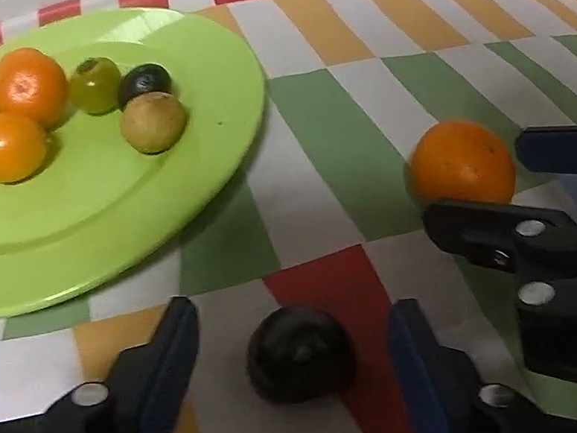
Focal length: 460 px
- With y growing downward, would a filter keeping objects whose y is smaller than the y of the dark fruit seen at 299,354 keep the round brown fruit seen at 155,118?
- Yes
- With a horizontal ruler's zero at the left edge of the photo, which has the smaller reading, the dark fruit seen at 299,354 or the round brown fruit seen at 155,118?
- The round brown fruit
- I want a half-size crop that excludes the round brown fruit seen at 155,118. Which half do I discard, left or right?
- Left
